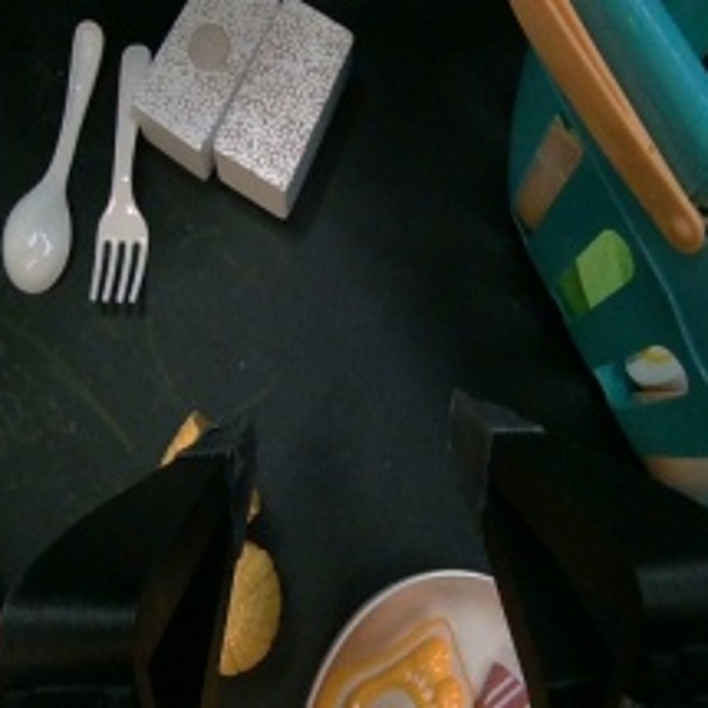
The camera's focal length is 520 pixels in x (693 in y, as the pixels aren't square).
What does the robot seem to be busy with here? Possibly picking up or sorting toy food and utensils
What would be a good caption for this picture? A gripper reaches over a dark surface scattered with toy food, cutlery, silvery speckled blocks and a teal basket.
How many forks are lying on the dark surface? There is one fork.
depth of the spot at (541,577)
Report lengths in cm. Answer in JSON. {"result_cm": 11.4}
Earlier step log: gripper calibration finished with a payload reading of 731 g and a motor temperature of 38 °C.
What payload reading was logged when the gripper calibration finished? The logged payload reading was 731 g.
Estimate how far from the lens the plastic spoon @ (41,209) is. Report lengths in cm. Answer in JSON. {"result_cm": 22.4}
